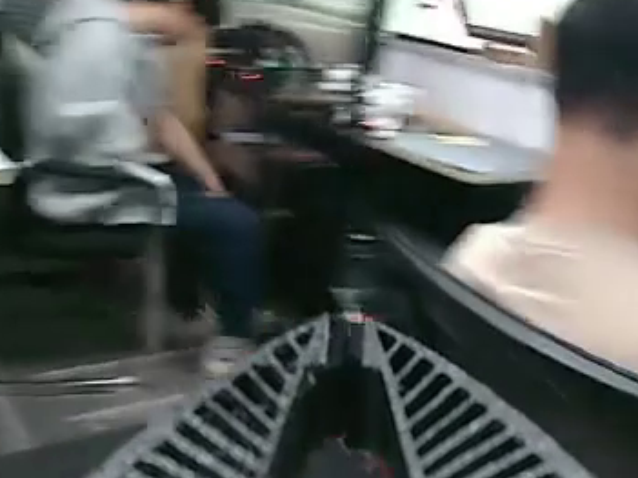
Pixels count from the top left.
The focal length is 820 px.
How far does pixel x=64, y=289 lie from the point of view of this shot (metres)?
2.76
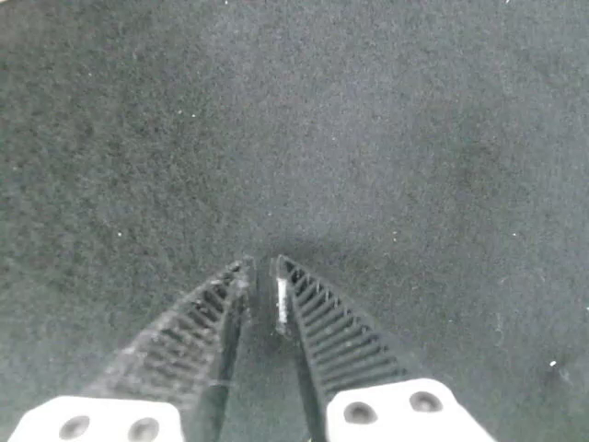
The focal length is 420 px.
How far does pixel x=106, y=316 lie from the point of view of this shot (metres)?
0.14
